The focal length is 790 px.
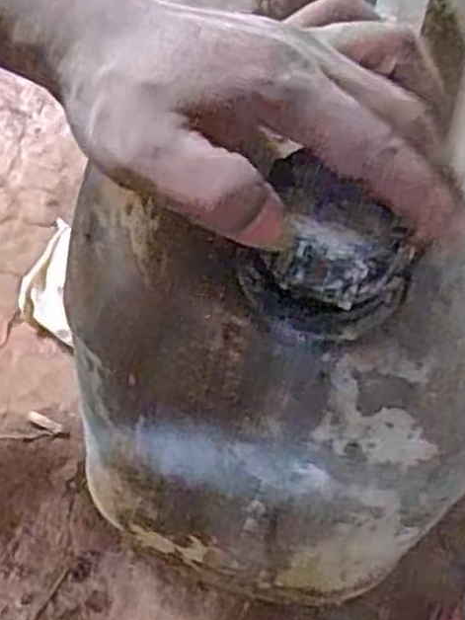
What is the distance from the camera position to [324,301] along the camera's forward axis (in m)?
0.29

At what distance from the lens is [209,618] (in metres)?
0.61

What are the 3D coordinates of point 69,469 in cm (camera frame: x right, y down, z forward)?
(-14.0, 13.8, 66.6)

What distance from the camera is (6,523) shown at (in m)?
0.64

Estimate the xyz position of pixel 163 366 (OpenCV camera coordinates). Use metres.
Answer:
(-0.030, 0.026, 0.343)

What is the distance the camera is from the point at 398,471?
1.139ft

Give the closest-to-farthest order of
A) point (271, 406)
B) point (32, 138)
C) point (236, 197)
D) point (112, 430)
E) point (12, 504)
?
point (236, 197), point (271, 406), point (112, 430), point (12, 504), point (32, 138)

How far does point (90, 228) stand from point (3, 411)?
0.42 meters

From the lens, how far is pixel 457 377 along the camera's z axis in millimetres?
302

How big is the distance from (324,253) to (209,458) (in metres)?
0.16

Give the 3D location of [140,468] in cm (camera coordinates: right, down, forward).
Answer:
(-5.2, 9.0, 43.7)

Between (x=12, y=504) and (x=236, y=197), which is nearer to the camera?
(x=236, y=197)

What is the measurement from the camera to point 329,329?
301 millimetres

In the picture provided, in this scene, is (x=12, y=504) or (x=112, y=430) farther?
(x=12, y=504)

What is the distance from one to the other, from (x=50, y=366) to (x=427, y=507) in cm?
42.6

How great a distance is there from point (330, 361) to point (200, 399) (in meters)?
0.07

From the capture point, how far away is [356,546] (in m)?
0.44

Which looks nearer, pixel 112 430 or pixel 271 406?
pixel 271 406

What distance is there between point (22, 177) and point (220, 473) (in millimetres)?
562

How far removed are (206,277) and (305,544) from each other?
0.21 metres

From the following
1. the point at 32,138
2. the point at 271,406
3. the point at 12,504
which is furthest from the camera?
the point at 32,138

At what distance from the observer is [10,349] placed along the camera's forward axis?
0.73m

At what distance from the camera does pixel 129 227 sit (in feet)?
0.99
